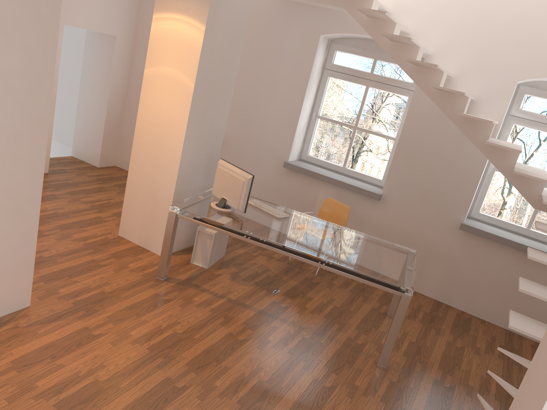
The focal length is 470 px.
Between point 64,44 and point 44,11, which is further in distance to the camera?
point 64,44

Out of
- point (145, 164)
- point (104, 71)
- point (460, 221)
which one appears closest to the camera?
point (145, 164)

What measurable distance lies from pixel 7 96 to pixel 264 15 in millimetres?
3960

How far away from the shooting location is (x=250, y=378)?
346 centimetres

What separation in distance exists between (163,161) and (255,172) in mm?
1941

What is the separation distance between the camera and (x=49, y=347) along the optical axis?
3.26 m

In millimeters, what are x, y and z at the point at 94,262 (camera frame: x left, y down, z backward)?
(1707, 552, -4511)

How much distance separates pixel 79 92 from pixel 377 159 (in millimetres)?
4866

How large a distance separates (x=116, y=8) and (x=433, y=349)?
5.97 meters

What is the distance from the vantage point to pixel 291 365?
3.72 meters

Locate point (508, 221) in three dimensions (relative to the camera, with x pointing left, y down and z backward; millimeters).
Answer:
(-2720, 194, -5476)

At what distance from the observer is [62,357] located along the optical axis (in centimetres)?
319

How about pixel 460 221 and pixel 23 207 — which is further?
pixel 460 221

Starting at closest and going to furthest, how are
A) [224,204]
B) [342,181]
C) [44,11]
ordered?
[44,11] → [224,204] → [342,181]

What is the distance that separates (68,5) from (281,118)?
305 cm

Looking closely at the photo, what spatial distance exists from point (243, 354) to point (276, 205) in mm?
1851

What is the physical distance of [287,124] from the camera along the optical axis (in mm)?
6194

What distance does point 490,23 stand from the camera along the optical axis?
496 cm

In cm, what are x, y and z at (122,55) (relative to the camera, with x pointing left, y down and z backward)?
(224, -222, -704)

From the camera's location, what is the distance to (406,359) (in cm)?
422

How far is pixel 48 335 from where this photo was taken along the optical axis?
3.37 m

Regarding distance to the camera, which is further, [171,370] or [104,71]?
[104,71]

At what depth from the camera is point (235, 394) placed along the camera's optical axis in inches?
128
